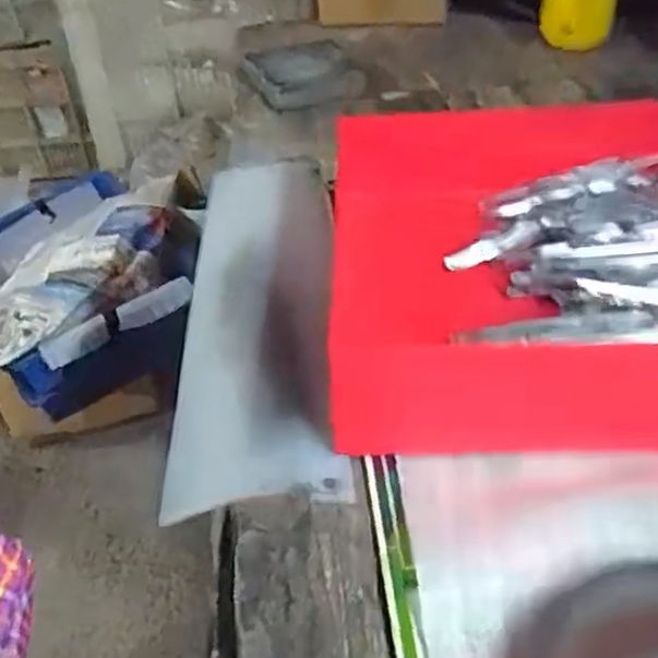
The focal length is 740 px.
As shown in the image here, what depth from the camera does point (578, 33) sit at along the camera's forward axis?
786mm

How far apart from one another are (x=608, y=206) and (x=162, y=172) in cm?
84.7

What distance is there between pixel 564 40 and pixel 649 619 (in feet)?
2.22

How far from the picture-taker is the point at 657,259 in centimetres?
41.9

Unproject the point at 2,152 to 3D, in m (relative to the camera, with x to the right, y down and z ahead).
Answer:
(-0.838, -0.454, 1.885)

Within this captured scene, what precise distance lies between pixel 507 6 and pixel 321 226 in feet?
1.66

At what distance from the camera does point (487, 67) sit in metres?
0.81

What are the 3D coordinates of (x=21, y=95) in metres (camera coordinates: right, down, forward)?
(-0.777, -0.589, 1.848)

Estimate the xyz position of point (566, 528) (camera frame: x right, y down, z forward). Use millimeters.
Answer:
(101, 85, 317)

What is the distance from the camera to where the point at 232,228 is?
1.810 ft

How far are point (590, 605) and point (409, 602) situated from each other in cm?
7.0

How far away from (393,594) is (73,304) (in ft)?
2.53

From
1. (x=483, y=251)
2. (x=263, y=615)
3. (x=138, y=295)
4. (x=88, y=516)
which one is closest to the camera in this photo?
(x=263, y=615)

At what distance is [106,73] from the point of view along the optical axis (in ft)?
4.02

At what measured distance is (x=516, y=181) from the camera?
1.754 ft

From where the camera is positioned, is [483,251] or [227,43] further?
[227,43]

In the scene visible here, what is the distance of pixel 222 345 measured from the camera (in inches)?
18.35

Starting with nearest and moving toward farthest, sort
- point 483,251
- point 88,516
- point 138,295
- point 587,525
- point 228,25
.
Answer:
point 587,525 < point 483,251 < point 138,295 < point 88,516 < point 228,25

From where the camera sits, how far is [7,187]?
1.87 m

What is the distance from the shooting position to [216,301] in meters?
0.50

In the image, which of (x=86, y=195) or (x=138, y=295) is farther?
(x=86, y=195)

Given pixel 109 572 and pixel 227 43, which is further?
pixel 227 43

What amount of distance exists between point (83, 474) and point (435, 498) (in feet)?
3.07
